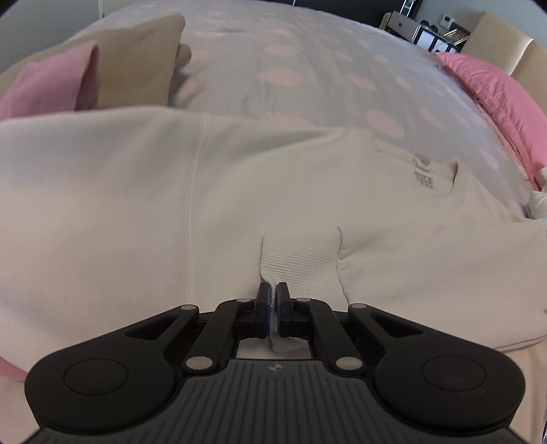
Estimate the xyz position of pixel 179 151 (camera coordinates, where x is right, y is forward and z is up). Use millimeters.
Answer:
(-74, 182, 61)

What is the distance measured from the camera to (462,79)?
2.320ft

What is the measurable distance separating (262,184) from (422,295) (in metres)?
0.180

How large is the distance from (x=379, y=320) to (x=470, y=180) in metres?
0.380

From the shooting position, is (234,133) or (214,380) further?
(234,133)

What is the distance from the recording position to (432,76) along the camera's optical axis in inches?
25.88

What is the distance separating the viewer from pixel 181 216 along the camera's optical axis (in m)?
0.191

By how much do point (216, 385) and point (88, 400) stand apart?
0.033m

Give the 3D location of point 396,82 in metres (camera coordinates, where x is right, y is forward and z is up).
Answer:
(0.289, 0.489, 0.354)

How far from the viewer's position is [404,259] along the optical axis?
0.729ft

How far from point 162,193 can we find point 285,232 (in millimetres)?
102

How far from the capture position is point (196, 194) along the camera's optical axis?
0.662ft

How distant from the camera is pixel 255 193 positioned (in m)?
0.223

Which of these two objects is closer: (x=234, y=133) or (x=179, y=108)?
(x=234, y=133)

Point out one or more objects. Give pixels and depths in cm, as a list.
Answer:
- tan cushion (137, 72): 19.7 cm
- cream sweatshirt (137, 191): 16.5 cm
- ribbed sleeve cuff (301, 260): 18.4 cm

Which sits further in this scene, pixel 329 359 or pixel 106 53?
pixel 106 53

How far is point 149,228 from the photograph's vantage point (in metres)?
0.173

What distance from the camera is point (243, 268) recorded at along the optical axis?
0.608ft
